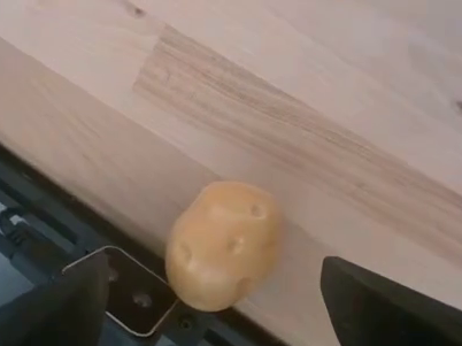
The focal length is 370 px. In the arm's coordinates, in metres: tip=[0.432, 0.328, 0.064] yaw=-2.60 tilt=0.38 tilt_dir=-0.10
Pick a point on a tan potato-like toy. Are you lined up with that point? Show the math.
Tan potato-like toy: at (224, 243)
Where the gripper would land: (242, 241)
Error right in the image ≈ -0.007 m
Error up in the image ≈ -0.002 m
Image right, in the arm's axes = (cos(yaw), sin(yaw)) = (cos(-2.60), sin(-2.60)) = (-0.857, -0.516)
Image up, in the arm's axes = (-sin(yaw), cos(yaw)) = (0.516, -0.857)
Move = error right × image right + error up × image up = -0.007 × (-0.857, -0.516) + (-0.002) × (0.516, -0.857) = (0.005, 0.005) m
New position = tip + move = (0.432, 0.328) + (0.005, 0.005) = (0.437, 0.333) m
Length of the move = √(0.005² + 0.005²) = 0.007 m
Lined up (within 0.02 m)? 0.007 < 0.02, so yes
